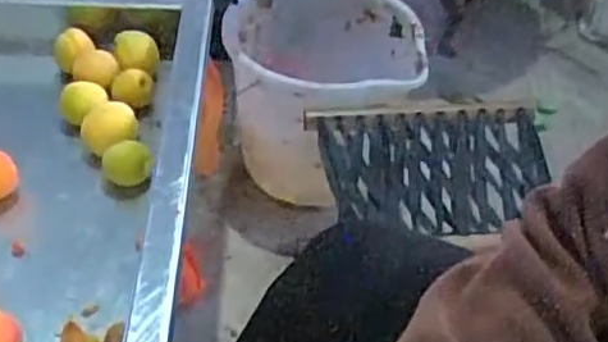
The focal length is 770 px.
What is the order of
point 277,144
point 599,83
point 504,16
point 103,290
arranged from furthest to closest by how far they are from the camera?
point 504,16, point 599,83, point 277,144, point 103,290

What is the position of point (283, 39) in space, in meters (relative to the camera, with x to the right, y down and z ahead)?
(-0.030, -0.193, 1.128)

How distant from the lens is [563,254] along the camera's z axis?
0.372 meters

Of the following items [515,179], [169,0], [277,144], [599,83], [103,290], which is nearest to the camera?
[103,290]

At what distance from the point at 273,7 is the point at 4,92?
19.22 inches

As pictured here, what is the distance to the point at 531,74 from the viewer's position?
1388 millimetres

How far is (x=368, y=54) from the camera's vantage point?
109.4cm

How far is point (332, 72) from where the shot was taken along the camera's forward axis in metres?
1.117

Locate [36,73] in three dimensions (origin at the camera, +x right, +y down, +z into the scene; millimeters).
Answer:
(-254, -92, 725)

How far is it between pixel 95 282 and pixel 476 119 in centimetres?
52.5

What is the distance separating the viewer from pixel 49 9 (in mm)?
704

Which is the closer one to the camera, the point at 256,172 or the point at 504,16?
the point at 256,172

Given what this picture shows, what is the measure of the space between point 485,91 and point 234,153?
18.46 inches

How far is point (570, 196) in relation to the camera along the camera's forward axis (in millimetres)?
380

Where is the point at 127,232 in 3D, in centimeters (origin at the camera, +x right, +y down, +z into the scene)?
(-13.2, 4.6, 57.2)

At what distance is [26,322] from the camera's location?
20.44 inches

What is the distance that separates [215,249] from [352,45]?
35.0cm

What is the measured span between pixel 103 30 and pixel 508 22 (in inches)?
39.41

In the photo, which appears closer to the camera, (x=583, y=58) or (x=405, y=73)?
(x=405, y=73)

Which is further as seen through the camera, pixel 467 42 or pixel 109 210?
pixel 467 42

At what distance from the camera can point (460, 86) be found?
1.347 metres

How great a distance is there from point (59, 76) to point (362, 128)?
352 mm

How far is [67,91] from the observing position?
634mm
